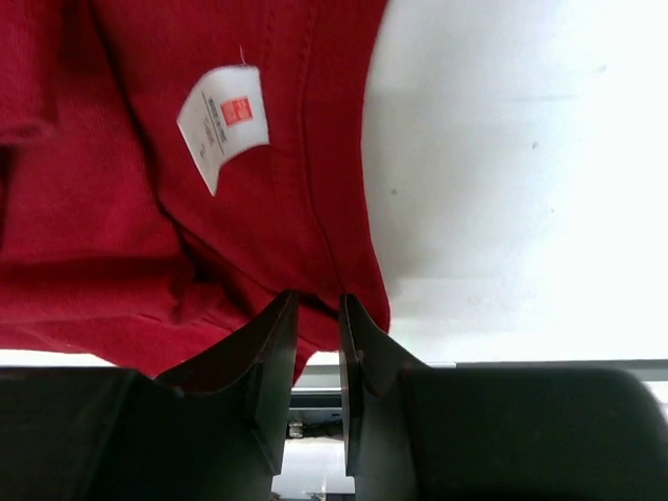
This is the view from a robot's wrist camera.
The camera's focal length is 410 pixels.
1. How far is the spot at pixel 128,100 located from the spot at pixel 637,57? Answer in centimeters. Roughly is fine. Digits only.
12
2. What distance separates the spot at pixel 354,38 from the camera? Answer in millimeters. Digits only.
88
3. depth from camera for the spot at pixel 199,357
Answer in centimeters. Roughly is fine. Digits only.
9
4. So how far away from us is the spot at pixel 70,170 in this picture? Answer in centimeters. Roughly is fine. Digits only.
11
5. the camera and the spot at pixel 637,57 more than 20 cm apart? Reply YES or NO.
NO.
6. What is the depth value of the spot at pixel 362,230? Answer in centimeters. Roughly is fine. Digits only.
13
